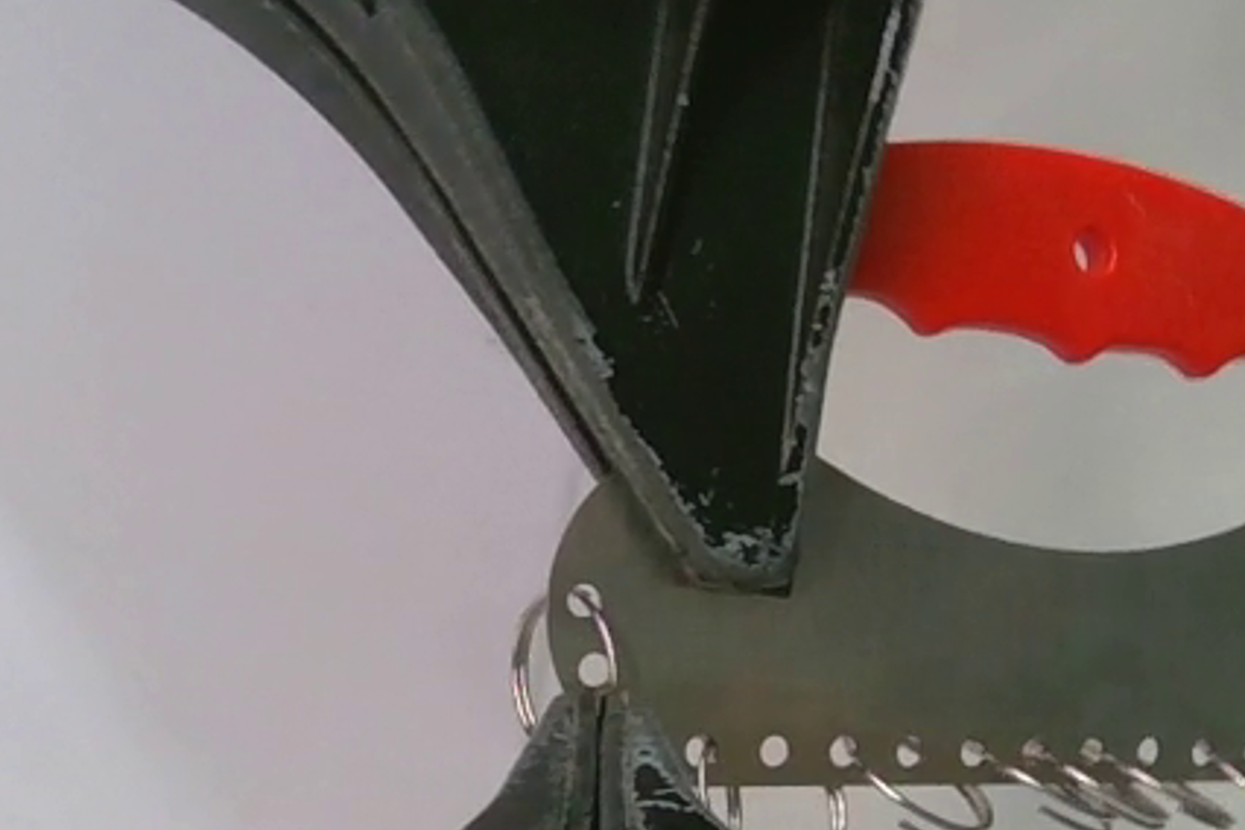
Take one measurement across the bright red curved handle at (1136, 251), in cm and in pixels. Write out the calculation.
True span ≈ 2.5 cm
Endpoints: (1117, 352), (1152, 174)
Span in the image = √((1152 − 1117)² + (352 − 174)²) = 181 px
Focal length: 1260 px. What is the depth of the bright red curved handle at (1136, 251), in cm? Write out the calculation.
Depth = focal length × true span / span in the image = 1260 × 2.5 / 181 = 17.4 cm
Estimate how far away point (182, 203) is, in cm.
84.6
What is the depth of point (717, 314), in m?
0.144
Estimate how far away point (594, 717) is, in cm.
13.5
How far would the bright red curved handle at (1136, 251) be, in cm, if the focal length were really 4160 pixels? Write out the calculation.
Depth = focal length × true span / span in the image = 4160 × 2.5 / 181 = 57.5 cm
